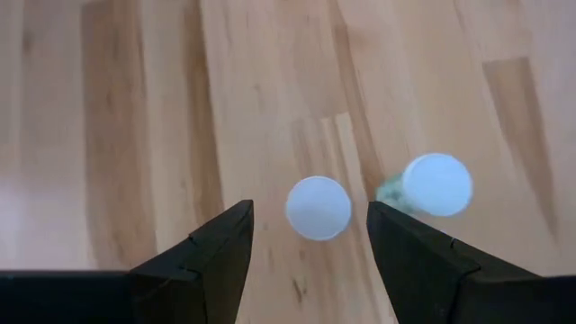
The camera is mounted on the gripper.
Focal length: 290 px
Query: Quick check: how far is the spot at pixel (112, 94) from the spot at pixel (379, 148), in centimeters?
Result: 18.1 cm
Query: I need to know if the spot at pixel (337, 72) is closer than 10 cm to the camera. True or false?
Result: false
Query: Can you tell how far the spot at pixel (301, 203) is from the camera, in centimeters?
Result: 11.9 cm
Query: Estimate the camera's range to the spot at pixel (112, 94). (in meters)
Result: 0.196 m
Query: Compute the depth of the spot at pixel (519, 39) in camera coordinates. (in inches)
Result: 7.7 in
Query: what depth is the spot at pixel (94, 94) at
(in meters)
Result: 0.197 m
